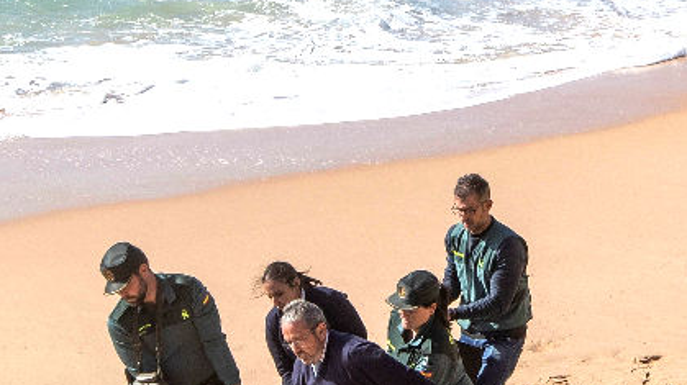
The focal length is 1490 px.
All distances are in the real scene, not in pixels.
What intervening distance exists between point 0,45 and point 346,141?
20.3ft

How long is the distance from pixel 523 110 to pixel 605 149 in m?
1.59

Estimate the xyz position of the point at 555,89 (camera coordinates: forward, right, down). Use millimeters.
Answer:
(14334, 2046, -1005)

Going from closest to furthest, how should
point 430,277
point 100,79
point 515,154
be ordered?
point 430,277 < point 515,154 < point 100,79

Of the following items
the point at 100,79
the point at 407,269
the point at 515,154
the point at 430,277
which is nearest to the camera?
the point at 430,277

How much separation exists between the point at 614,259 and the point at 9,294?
4090mm

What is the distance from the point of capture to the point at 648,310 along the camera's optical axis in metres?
9.16

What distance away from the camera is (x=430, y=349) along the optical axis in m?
5.89

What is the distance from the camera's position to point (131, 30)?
18.1 metres

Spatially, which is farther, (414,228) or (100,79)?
(100,79)

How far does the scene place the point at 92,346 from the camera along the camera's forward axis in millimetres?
9362

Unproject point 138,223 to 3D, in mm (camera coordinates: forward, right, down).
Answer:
(11451, -1532, 238)

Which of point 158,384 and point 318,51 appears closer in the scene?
point 158,384

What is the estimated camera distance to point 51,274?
10582mm

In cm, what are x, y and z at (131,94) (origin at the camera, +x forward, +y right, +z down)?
(1533, -211, -99)

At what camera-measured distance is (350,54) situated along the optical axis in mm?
16457

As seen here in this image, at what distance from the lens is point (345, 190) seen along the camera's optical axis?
11772 millimetres

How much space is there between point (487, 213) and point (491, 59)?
970 centimetres

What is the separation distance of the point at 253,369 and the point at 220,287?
1258 millimetres

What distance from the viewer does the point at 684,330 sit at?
882 cm

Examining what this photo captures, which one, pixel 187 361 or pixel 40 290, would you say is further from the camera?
pixel 40 290

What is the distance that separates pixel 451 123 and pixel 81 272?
13.8ft

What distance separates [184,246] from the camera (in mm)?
10891
